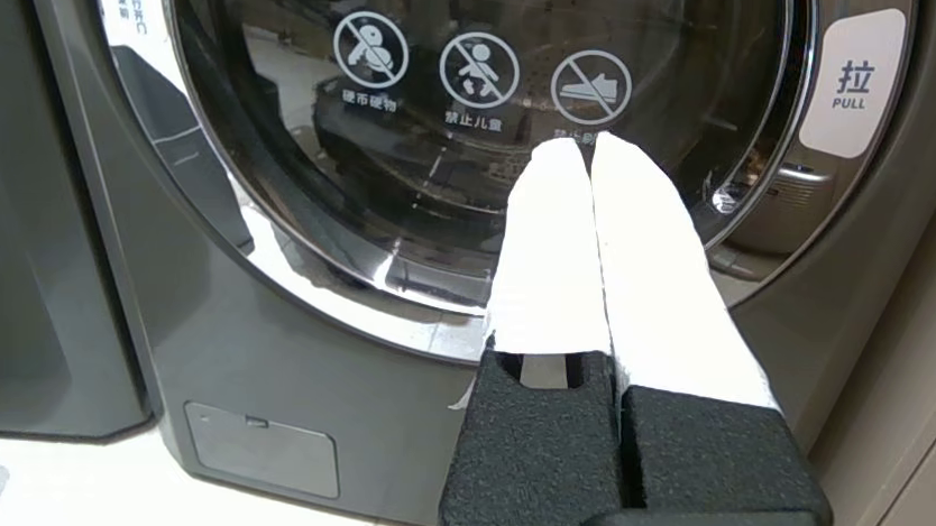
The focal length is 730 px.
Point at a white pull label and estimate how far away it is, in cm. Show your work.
Pixel: (862, 54)
Edges: (836, 155), (871, 12)
Apparent size = √((871 − 836)² + (155 − 12)²) = 147 px
Actual size ≈ 9.4 cm
Distance = focal length × actual size ÷ apparent size = 730 × 9.4 ÷ 147 = 46.7 cm
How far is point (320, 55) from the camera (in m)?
0.497
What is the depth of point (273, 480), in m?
0.787
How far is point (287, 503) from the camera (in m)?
0.811
